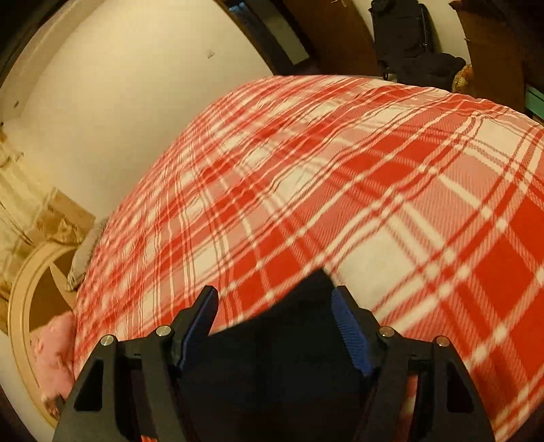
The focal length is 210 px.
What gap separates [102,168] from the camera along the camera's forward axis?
1.674 m

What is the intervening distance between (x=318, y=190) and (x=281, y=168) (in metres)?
0.113

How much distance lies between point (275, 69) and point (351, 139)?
7.750 ft

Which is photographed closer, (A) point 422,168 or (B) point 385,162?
(A) point 422,168

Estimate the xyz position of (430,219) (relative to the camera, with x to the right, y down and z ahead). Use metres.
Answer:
(0.097, -0.009, 0.102)

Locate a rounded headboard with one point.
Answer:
[23,299]

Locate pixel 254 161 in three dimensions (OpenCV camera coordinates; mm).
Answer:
(-37, -136, 376)

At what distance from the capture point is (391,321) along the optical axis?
89 mm

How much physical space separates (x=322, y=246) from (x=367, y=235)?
40 mm

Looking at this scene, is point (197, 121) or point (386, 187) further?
point (197, 121)

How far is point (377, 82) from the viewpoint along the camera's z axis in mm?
327

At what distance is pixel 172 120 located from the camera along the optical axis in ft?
5.802

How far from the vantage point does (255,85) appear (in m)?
0.825

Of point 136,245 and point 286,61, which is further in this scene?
point 286,61

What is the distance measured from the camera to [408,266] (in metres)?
0.098

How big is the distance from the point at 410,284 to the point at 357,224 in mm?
64

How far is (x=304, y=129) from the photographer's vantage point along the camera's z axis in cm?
33.7

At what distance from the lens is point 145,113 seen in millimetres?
1589
